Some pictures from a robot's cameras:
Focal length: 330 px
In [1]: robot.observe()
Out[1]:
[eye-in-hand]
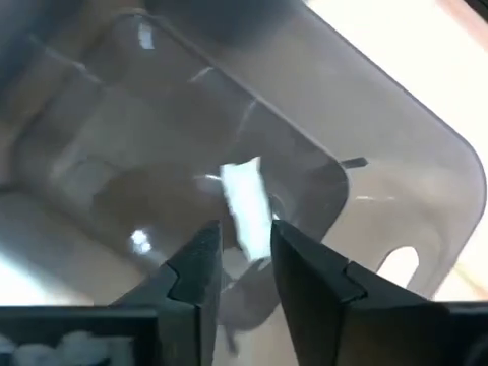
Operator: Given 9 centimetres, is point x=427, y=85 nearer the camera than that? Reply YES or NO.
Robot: NO
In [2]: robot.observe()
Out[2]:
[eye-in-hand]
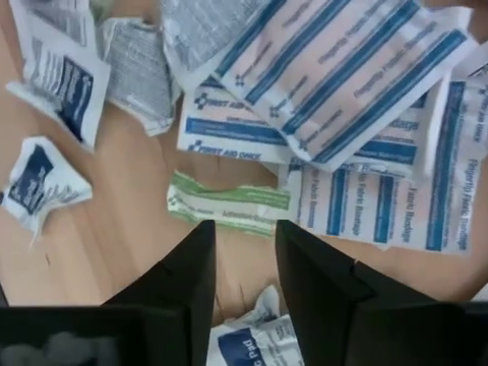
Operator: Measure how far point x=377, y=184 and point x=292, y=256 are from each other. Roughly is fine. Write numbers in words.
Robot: Four centimetres
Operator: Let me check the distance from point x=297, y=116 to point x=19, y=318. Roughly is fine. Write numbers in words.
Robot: Ten centimetres
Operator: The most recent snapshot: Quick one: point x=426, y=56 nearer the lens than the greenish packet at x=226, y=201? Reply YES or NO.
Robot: YES
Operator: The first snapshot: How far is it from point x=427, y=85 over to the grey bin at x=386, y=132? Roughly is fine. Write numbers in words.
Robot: Four centimetres
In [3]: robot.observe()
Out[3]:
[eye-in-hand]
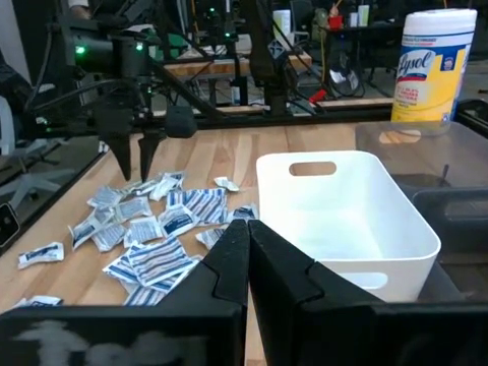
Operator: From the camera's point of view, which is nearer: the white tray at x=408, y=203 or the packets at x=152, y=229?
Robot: The white tray
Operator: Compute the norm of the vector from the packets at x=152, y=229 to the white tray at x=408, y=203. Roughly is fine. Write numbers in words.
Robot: Twenty-nine centimetres
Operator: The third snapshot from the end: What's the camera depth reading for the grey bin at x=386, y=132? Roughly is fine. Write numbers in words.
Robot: Twenty-two centimetres
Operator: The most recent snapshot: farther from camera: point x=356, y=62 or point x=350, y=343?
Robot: Point x=356, y=62
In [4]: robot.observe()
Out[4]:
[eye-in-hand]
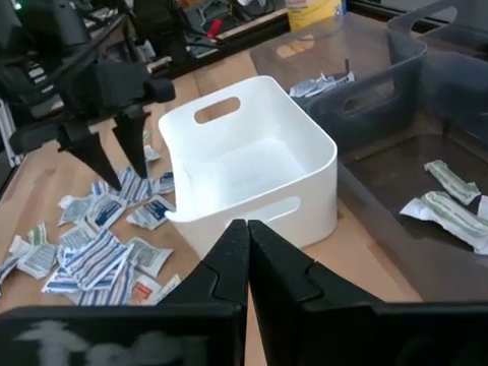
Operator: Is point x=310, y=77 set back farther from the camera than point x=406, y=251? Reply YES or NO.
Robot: YES
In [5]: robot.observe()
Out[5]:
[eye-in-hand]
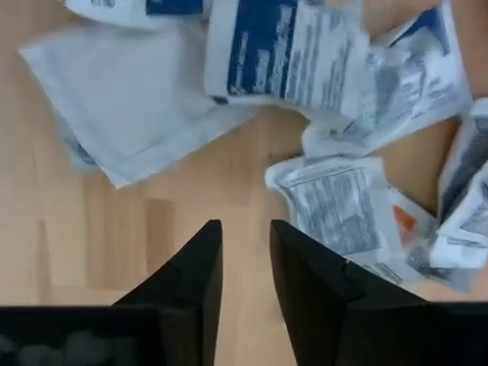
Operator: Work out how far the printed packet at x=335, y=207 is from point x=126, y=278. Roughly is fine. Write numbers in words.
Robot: Ten centimetres
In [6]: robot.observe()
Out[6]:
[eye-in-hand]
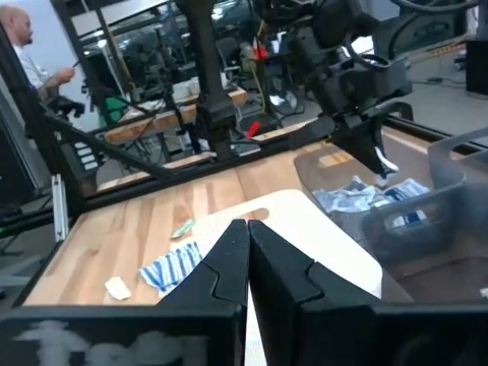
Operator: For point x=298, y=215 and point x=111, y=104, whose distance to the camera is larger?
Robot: Point x=111, y=104
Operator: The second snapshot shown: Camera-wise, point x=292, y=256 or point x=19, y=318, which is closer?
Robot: Point x=19, y=318
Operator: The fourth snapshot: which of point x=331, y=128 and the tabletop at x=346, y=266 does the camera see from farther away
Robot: Point x=331, y=128
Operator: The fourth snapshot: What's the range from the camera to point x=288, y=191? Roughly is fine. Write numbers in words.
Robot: Twenty-three centimetres
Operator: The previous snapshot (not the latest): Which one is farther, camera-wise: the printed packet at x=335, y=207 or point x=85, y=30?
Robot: The printed packet at x=335, y=207
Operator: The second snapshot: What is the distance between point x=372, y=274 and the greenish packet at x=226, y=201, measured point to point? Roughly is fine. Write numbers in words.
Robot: Seven centimetres
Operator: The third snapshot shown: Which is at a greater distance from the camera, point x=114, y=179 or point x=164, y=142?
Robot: Point x=164, y=142
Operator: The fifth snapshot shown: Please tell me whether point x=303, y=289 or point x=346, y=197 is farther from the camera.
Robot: Point x=346, y=197
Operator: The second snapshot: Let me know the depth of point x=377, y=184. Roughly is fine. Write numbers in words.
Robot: Eleven centimetres
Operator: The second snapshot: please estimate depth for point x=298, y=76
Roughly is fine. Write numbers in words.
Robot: Eleven centimetres
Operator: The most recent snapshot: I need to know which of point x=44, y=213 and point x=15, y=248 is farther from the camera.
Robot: Point x=15, y=248
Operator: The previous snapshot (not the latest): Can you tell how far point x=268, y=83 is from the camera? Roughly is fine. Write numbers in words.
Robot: Eleven centimetres
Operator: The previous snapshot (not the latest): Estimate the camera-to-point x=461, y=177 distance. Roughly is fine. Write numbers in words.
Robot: Thirteen centimetres
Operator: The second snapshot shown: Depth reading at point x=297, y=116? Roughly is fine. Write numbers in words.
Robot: Twelve centimetres
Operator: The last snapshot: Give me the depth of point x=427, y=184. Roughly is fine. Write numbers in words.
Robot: Forty-two centimetres
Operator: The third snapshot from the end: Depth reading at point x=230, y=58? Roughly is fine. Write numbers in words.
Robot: Seventy centimetres
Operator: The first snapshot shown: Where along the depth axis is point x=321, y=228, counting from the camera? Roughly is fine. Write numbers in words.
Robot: Twenty-one centimetres
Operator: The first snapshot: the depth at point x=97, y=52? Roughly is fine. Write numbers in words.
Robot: Eighteen centimetres
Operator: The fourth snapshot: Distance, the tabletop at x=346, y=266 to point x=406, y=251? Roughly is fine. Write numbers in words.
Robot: Six centimetres
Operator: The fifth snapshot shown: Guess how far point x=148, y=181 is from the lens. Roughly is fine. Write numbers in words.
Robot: Thirteen centimetres
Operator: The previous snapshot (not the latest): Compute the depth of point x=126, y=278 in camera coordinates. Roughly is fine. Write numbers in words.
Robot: Fifteen centimetres
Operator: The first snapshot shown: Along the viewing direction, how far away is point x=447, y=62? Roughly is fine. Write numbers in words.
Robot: Twenty-three centimetres
